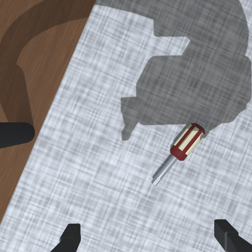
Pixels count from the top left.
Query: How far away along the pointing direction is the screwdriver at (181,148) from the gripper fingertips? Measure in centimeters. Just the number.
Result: 11.7
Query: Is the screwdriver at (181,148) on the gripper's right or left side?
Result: right
